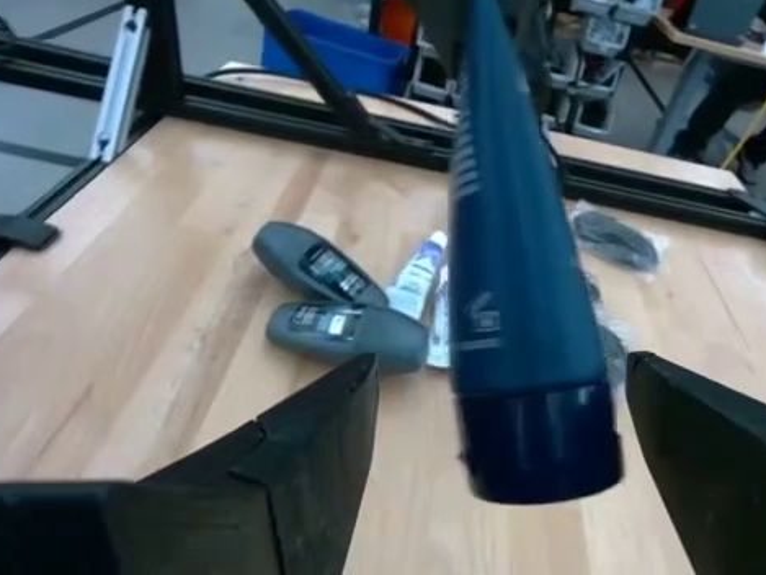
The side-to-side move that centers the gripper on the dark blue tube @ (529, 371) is 2 mm right.
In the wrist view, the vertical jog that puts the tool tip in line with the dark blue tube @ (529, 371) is 14 mm up.
